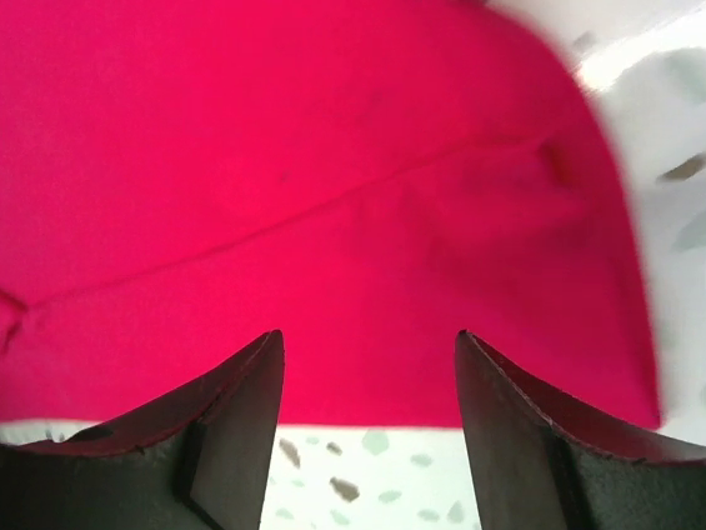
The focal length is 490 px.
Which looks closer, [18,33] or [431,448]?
[431,448]

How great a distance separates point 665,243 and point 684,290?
0.02 m

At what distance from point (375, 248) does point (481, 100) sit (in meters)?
0.08

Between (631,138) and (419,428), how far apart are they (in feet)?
0.53

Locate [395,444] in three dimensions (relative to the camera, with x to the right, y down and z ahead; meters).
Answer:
(0.022, 0.095, 0.255)

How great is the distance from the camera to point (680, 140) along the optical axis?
6.14 inches

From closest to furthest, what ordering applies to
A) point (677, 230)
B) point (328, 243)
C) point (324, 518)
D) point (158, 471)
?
point (158, 471)
point (677, 230)
point (328, 243)
point (324, 518)

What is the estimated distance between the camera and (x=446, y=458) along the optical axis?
0.24 meters

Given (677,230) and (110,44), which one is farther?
(110,44)

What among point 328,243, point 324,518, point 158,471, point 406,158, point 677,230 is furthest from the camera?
point 324,518

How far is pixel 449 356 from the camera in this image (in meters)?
0.22

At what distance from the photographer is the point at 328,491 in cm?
29.3

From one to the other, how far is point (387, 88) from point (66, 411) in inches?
15.85

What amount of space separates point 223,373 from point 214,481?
2.7 cm

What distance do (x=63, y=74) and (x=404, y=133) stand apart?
220 millimetres

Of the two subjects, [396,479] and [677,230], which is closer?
[677,230]

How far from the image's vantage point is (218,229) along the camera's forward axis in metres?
0.27

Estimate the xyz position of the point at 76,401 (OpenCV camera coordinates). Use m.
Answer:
(-0.232, 0.115, 0.414)

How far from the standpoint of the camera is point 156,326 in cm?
32.5

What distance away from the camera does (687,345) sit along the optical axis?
172 millimetres

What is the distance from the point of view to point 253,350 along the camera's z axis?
12.5cm

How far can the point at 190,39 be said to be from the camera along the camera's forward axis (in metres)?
0.24

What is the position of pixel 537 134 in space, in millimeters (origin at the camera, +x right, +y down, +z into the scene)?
(65, -46, 172)
